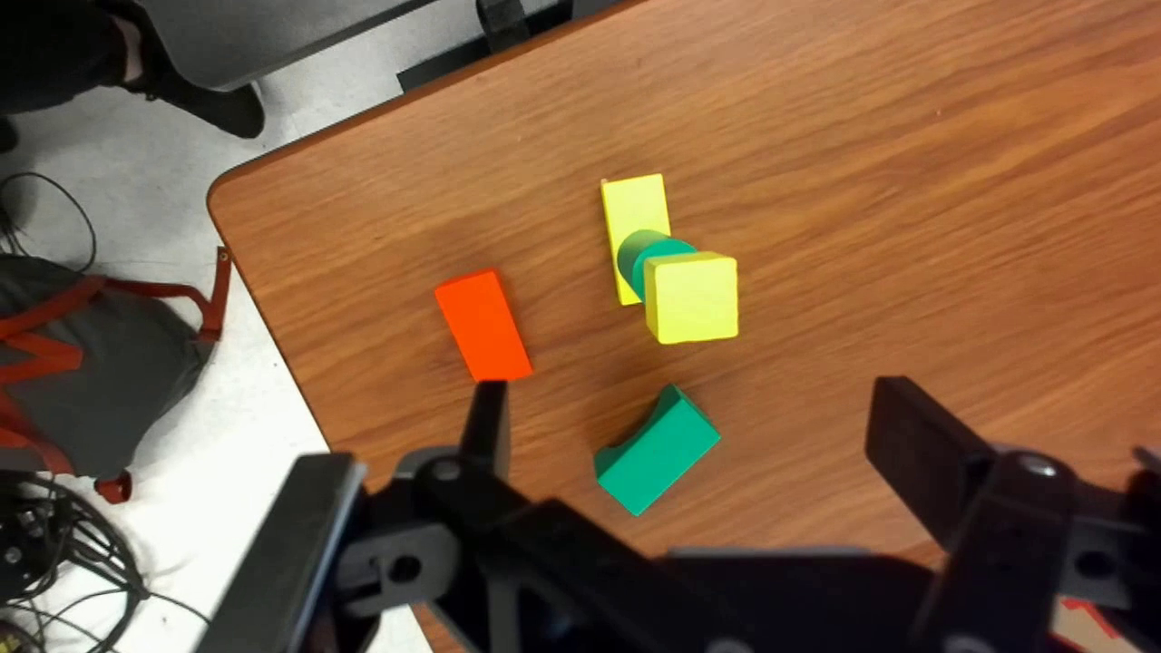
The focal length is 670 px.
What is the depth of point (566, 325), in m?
0.364
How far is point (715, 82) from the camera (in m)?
0.338
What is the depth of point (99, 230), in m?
1.035
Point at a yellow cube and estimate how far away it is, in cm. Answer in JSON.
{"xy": [691, 279], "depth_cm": 25.5}
